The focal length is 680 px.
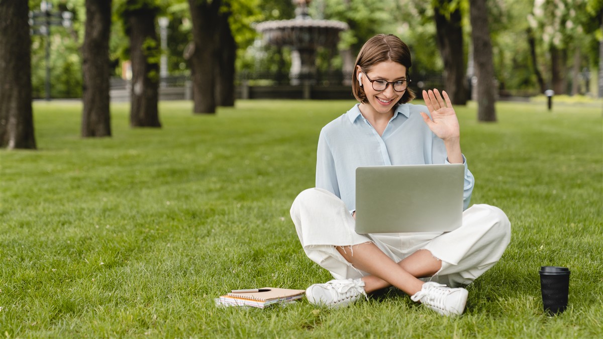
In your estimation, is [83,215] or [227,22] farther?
[227,22]

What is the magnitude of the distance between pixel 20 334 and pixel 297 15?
37.1 meters

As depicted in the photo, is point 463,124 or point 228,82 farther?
point 228,82

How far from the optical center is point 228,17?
90.3 feet

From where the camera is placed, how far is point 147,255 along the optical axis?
516 cm

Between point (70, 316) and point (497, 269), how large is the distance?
2.69 meters

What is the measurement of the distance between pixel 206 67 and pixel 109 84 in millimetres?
9850

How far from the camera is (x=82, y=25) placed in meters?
31.6

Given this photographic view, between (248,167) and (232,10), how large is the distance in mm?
16071

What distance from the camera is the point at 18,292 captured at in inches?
166

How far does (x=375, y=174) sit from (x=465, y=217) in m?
0.62

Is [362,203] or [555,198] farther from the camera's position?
[555,198]

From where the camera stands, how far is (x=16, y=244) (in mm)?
5504

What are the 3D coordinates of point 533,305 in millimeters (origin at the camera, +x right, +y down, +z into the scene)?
(1258, 736, 3672)

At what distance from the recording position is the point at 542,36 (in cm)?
1869

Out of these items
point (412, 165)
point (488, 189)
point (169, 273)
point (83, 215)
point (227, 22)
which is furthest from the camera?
point (227, 22)

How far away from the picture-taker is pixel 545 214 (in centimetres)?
645

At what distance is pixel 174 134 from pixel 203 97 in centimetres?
823

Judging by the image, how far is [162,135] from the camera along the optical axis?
1590cm

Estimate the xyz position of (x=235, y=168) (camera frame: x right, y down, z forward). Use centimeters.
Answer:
(-102, -1, 1048)

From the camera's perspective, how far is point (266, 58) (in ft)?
177

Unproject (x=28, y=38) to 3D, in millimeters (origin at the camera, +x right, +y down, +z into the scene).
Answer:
(-4634, -2226, 11484)

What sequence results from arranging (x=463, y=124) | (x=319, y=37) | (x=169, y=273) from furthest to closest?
(x=319, y=37) → (x=463, y=124) → (x=169, y=273)
